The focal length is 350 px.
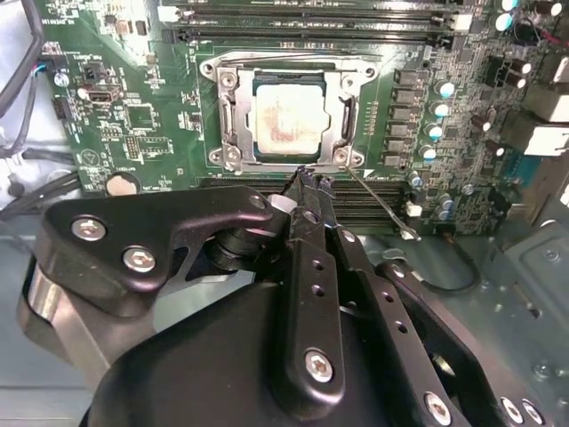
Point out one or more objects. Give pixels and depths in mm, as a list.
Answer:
- cpu (287, 115): 210 mm

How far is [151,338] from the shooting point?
62mm

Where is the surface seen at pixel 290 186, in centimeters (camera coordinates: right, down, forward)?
(0.3, -1.1, 15.4)

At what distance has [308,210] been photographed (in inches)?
4.95

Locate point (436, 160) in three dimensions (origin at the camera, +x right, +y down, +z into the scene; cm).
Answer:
(10.3, -3.4, 23.6)

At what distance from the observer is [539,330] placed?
0.609ft

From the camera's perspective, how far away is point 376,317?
0.084 meters

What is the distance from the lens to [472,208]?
25.7cm

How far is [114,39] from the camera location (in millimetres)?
195

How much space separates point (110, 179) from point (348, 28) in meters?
0.177

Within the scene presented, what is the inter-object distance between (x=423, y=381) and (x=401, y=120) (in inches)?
7.10

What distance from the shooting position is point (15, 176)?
0.854ft

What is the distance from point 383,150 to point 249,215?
0.154m

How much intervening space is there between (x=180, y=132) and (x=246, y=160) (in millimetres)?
45

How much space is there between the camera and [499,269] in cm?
22.1

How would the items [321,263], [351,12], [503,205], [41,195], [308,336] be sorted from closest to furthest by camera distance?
[308,336], [321,263], [351,12], [503,205], [41,195]

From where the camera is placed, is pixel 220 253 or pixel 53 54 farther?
pixel 53 54

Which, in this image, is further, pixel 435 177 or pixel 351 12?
pixel 435 177
